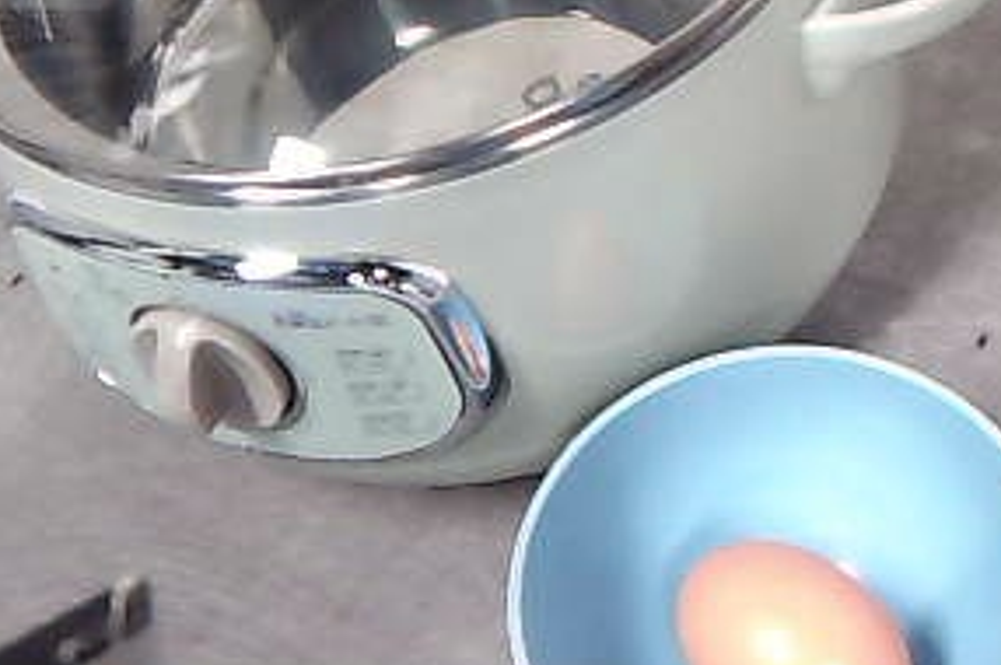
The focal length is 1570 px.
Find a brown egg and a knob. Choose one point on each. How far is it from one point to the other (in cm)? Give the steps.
Brown egg: pixel (796, 652), depth ≈ 34.8 cm
Knob: pixel (211, 372), depth ≈ 35.1 cm
Difference in the image plane ≈ 14.4 cm
Depth difference = 35.1 - 34.8 = 0.3 cm
Straight-line distance = √(difference in the image plane² + depth difference²) = √(14.4² + 0.3²) = 14.4 cm
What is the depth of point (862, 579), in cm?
38.7
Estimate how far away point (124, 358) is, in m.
0.371
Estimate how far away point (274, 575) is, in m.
0.425
